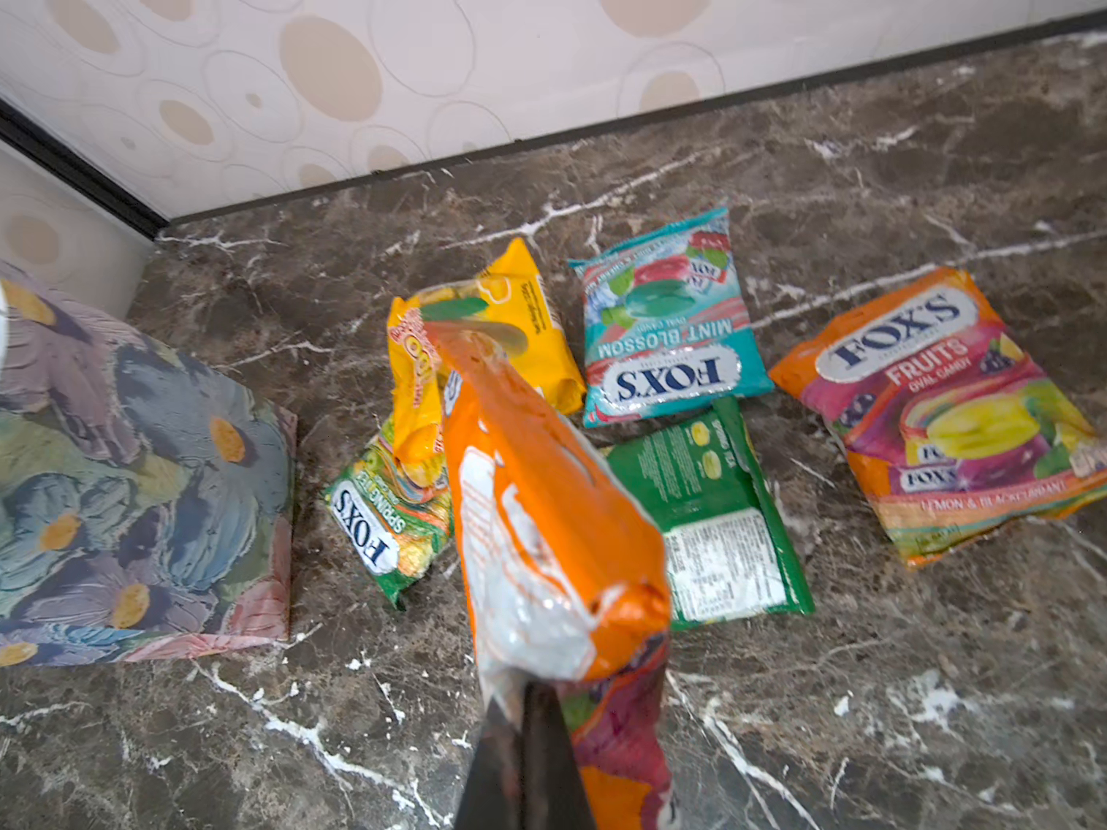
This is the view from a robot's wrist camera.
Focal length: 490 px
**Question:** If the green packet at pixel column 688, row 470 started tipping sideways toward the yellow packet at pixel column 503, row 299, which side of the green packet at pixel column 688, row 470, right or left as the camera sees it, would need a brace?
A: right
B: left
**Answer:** B

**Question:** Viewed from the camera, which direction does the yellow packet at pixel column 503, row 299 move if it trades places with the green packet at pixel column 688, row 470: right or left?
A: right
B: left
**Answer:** A

